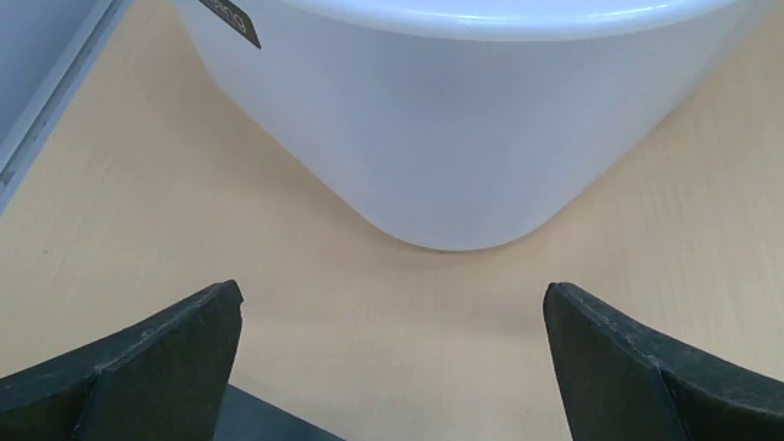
[request] gripper has to go left to reach the white tub near 457,113? Yes or no?
[reply] no
[request] if the hand moves 2 cm straight ahead, does it still fall short of the white tub near 457,113
Yes or no?
[reply] yes
